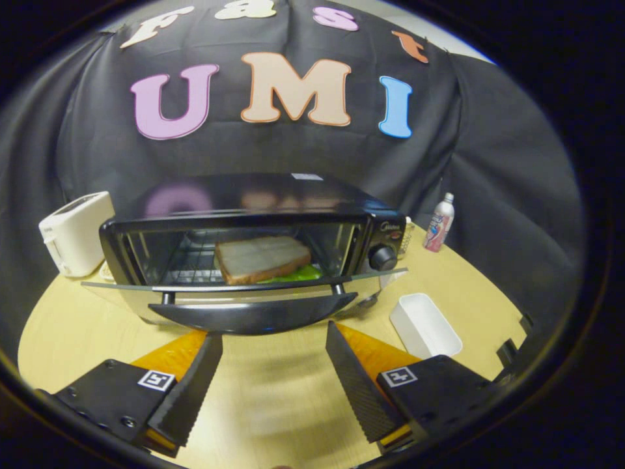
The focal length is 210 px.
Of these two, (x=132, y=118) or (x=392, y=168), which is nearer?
(x=132, y=118)

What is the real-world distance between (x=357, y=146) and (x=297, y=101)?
254 millimetres

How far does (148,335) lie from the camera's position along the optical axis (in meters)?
0.180

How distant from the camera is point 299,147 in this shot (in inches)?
23.41

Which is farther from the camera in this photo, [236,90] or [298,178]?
[236,90]

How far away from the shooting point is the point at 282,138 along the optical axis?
564 mm

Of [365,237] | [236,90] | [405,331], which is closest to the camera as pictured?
[365,237]

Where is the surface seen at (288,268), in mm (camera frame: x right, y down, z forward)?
(-26, 43, 232)

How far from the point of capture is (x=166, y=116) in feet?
1.376

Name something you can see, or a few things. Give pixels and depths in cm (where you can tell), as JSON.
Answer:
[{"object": "white toaster", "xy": [75, 232]}, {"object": "small bottle", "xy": [439, 222], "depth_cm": 49.5}, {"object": "black toaster oven", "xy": [252, 195], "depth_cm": 20.6}, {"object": "white rectangular container", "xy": [426, 324], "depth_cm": 25.8}]

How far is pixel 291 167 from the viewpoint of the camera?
0.624 metres

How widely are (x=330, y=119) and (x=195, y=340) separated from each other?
0.687 metres

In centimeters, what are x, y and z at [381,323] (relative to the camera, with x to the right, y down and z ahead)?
(11.0, 15.0, 28.5)

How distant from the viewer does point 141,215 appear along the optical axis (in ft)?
0.456

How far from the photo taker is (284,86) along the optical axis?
0.468 metres

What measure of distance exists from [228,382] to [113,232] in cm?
21.0

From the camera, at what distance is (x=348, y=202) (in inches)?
8.43
